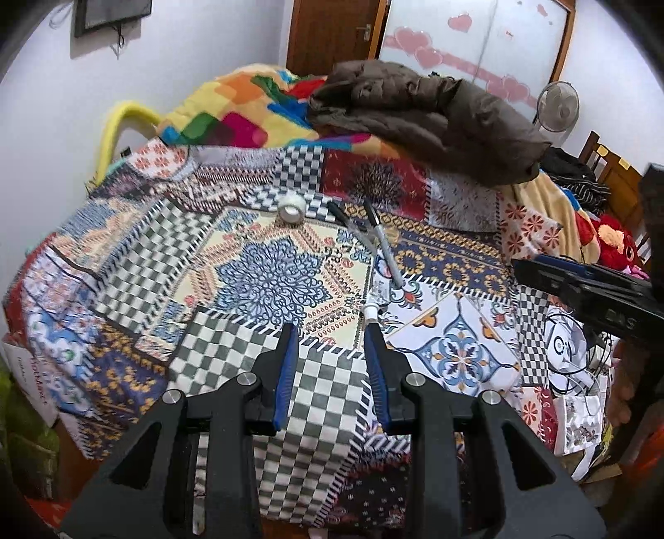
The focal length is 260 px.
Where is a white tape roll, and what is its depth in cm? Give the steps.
Pixel: (291, 206)
Endpoints: (291, 191), (291, 223)
Apparent span = 223 − 191 = 32 px
Real span ≈ 4.3 cm
Distance from the camera = focal length × real span / apparent span = 260 × 4.3 / 32 = 34.9 cm
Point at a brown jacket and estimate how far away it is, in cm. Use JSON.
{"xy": [452, 126], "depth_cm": 36.3}
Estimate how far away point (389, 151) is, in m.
0.434
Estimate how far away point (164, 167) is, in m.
0.493
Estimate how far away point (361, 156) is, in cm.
43.2
